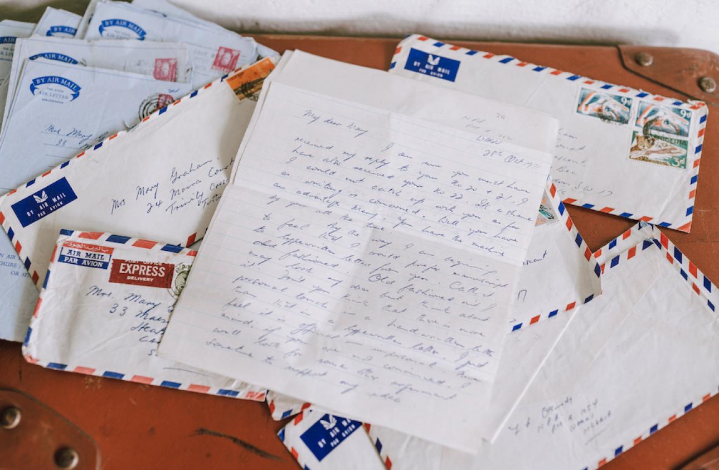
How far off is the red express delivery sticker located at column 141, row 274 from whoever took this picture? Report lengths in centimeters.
~44.3 centimeters
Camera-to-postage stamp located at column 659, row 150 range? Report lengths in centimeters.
~48.9 centimeters
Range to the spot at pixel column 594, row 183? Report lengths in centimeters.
~48.0 centimeters
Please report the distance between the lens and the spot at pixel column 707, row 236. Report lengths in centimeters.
~47.8 centimeters
